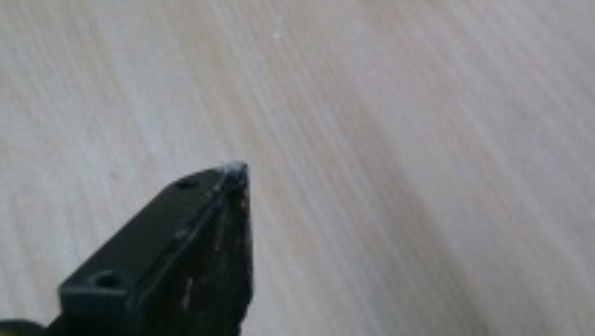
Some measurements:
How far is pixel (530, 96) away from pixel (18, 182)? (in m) 0.143 m
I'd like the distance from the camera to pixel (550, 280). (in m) 0.144 m
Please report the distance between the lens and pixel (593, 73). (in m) 0.158 m
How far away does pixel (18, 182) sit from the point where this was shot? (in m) 0.190 m
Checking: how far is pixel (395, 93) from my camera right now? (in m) 0.170 m
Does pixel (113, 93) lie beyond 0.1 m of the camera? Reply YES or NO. YES
